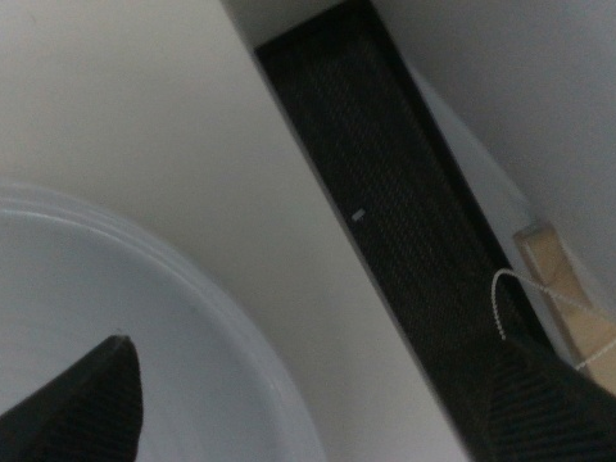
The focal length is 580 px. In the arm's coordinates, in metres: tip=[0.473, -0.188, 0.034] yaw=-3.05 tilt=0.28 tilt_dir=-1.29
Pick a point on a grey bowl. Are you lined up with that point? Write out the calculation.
Grey bowl: at (1, 308)
Where the gripper would land: (311, 335)
Error right in the picture ≈ -0.089 m
Error up in the picture ≈ 0.007 m
Picture right, in the arm's axes = (cos(yaw), sin(yaw)) = (cos(-3.05), sin(-3.05)) = (-0.996, -0.091)
Picture up, in the arm's axes = (-sin(yaw), cos(yaw)) = (0.091, -0.996)
Move = error right * picture right + error up * picture up = -0.089 * (-0.996, -0.091) + 0.007 * (0.091, -0.996) = (0.089, 0.001) m
Target = tip + move = (0.473, -0.188) + (0.089, 0.001) = (0.562, -0.187) m
Distance to move = sqrt(0.089^2 + 0.001^2) = 0.089 m
Lined up (within 0.02 m)? 0.089 >= 0.02, so no
